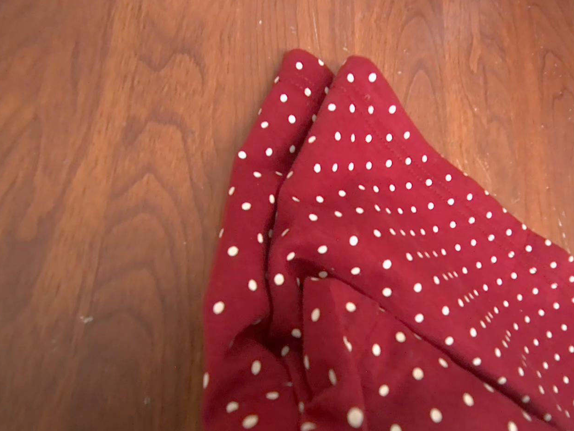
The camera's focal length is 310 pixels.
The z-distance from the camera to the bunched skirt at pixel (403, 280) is 13.0 centimetres.
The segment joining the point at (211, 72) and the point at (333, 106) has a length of 5.8 centimetres.
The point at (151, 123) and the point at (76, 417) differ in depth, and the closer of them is the point at (76, 417).
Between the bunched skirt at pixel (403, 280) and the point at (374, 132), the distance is 7.1 centimetres.
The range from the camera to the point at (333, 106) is 15.0 centimetres.
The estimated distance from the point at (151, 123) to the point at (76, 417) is 10.3 centimetres.
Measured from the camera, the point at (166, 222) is 12.9 centimetres away.
